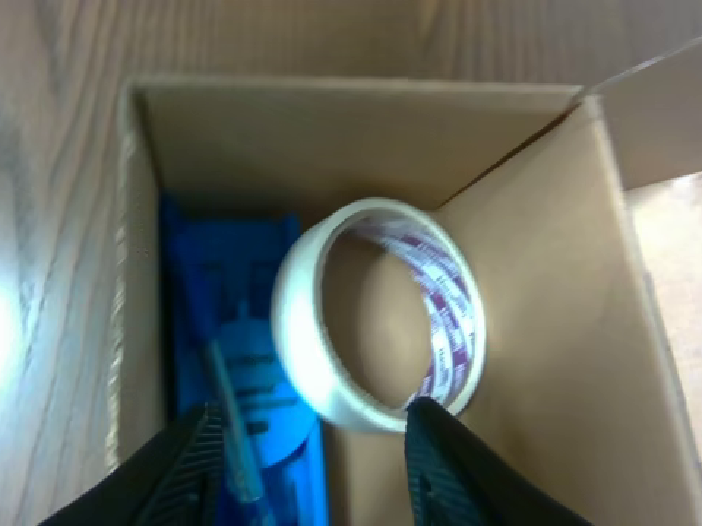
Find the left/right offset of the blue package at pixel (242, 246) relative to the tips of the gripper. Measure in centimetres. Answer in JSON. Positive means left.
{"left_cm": 2.9}

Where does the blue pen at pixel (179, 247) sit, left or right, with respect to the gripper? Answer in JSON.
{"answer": "left"}

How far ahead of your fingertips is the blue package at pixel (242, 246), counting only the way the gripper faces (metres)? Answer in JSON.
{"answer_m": 0.112}

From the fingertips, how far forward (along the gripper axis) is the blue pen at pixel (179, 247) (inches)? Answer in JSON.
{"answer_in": 3.4}

